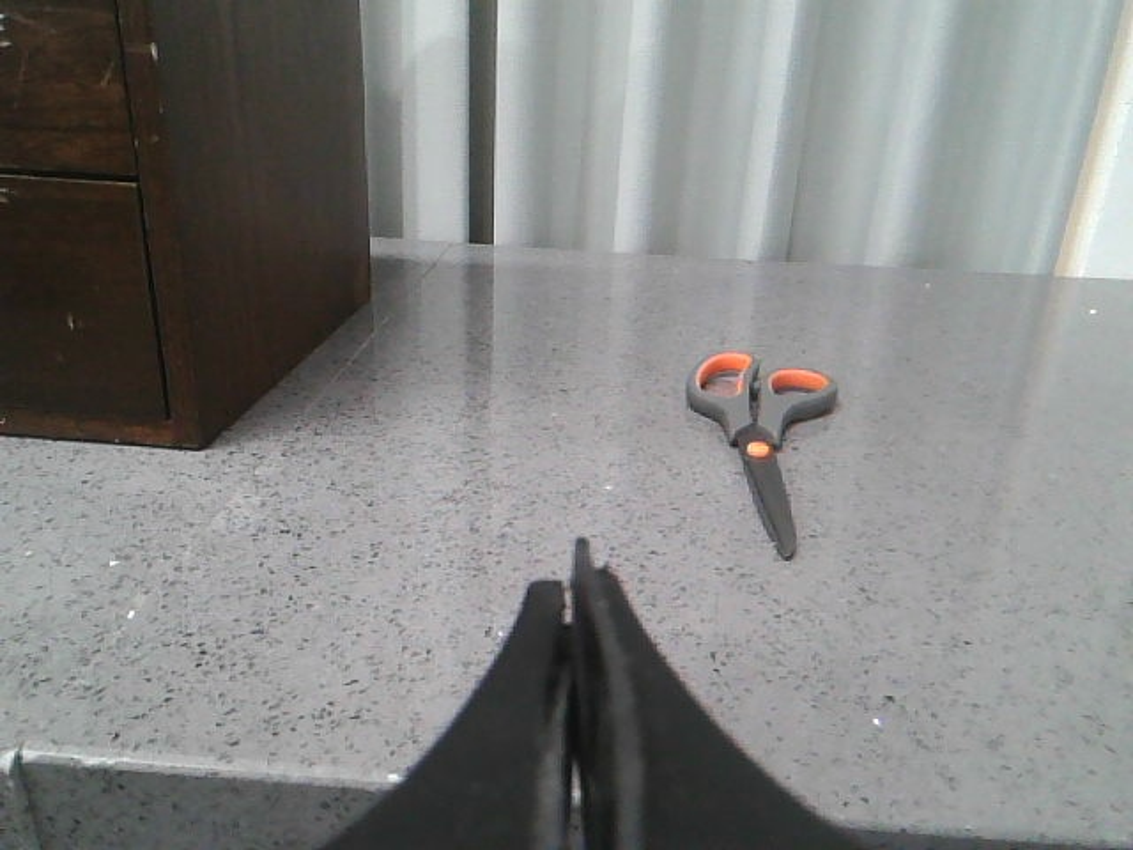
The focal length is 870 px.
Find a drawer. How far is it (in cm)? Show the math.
Position in the image: (77, 305)
Edges: (83, 181), (83, 413)
Span in pixels = 413 - 181 = 232 px
Actual span: about 9.8 cm
Distance from the camera = focal length * actual span / span in pixels = 870 * 9.8 / 232 = 36.8 cm
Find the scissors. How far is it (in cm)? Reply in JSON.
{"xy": [726, 388], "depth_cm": 47.9}
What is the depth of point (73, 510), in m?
0.328
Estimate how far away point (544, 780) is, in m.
0.070
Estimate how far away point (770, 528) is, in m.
0.338
